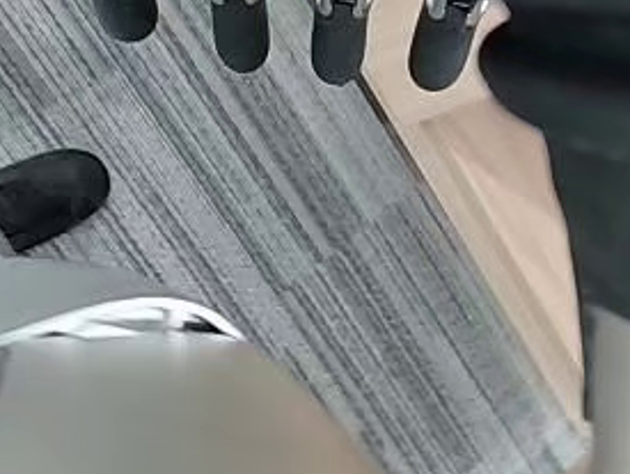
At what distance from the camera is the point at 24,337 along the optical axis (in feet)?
0.477

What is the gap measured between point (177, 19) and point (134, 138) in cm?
11.6

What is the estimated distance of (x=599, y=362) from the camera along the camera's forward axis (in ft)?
0.231

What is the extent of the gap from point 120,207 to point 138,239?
32 millimetres

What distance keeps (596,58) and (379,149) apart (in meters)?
0.678

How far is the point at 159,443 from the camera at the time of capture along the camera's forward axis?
0.107 meters

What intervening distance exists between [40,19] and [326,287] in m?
0.347

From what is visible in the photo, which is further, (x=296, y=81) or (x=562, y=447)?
(x=562, y=447)

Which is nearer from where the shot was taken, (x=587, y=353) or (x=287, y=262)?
(x=587, y=353)

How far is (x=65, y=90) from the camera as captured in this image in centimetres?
59.3

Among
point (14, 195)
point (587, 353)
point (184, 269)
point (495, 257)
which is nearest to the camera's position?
point (587, 353)

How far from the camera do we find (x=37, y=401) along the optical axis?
0.381 feet

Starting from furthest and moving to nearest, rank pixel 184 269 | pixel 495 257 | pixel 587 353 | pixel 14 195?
1. pixel 495 257
2. pixel 184 269
3. pixel 14 195
4. pixel 587 353

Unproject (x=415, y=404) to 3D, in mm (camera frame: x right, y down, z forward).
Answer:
(102, 170, 731)

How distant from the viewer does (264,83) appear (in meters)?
0.674

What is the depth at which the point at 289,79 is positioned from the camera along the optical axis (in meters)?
0.686

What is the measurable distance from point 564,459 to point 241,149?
0.481 m

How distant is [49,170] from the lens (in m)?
0.575

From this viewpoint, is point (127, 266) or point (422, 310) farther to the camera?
point (422, 310)

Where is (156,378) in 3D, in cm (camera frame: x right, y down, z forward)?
(-2.8, 2.5, 12.4)

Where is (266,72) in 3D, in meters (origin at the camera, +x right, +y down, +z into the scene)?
(-0.046, -0.156, 0.676)

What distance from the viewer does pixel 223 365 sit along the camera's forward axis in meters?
0.134

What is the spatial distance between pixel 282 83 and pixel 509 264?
28.6 centimetres
